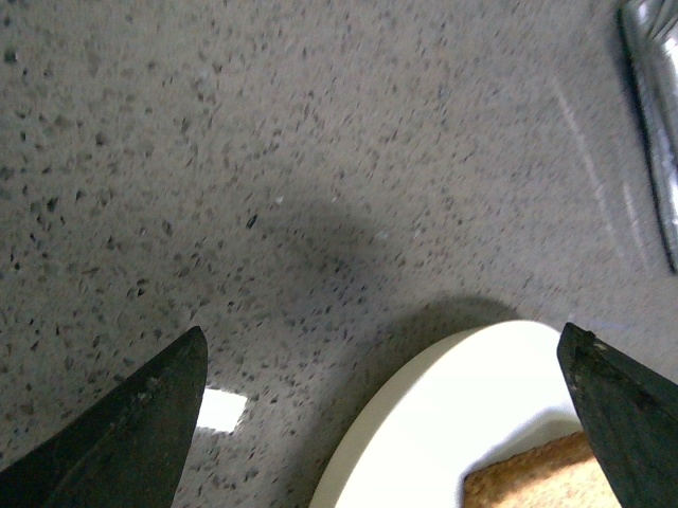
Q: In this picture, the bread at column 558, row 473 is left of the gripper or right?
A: Right.
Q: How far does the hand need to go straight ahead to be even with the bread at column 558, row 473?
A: Approx. 3.2 centimetres.
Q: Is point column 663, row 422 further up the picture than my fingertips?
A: No.
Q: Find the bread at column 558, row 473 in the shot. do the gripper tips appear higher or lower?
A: Higher.
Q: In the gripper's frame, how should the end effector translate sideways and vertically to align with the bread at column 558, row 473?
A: Right: 8.6 centimetres / down: 10.5 centimetres.
